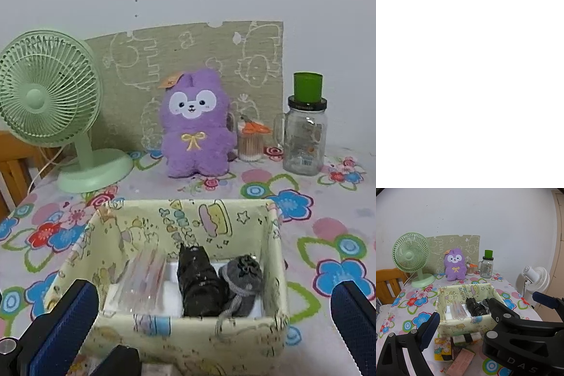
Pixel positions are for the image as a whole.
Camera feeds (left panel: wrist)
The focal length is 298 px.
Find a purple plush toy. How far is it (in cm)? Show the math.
Location: (197, 131)
Endpoints: (161, 125), (227, 121)
Size in pixels = sqrt((227 - 161)**2 + (125 - 121)**2) = 66 px
Physical size ~ 12.7 cm
Distance from the camera = focal length * physical size / size in pixels = 298 * 12.7 / 66 = 57.3 cm
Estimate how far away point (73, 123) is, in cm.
45.1
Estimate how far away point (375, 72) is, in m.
0.548
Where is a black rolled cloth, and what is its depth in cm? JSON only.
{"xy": [199, 280], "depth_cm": 27.1}
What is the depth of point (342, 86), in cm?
57.7
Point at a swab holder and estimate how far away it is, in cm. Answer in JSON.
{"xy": [250, 143], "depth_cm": 58.2}
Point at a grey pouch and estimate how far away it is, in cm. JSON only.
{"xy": [243, 275], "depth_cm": 27.1}
